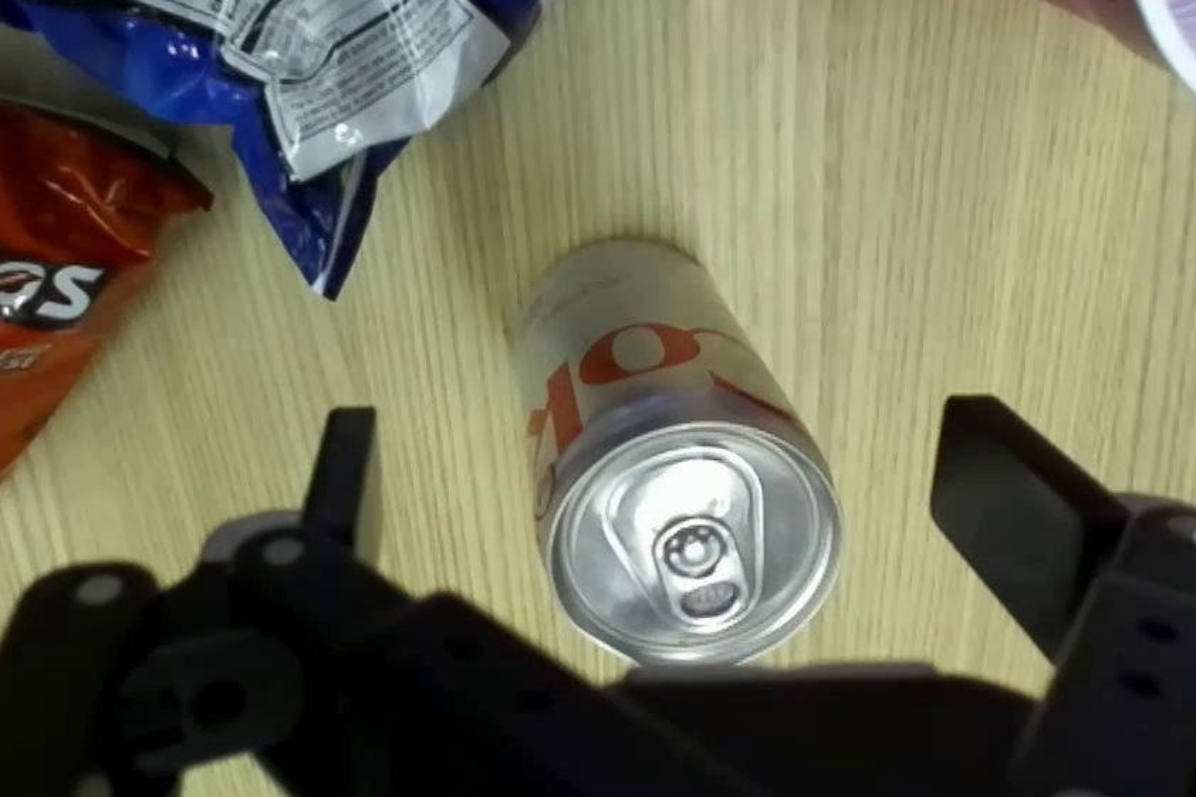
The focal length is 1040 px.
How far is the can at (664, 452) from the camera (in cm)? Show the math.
True size ~ 5.2 cm
Opposite edges: (533, 468), (812, 436)
Apparent size = sqrt((812 - 533)**2 + (468 - 436)**2) = 281 px
Distance from the camera = focal length * true size / apparent size = 1040 * 5.2 / 281 = 19.2 cm
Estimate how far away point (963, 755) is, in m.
0.083
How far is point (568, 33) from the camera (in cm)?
25.6
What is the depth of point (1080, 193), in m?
0.271
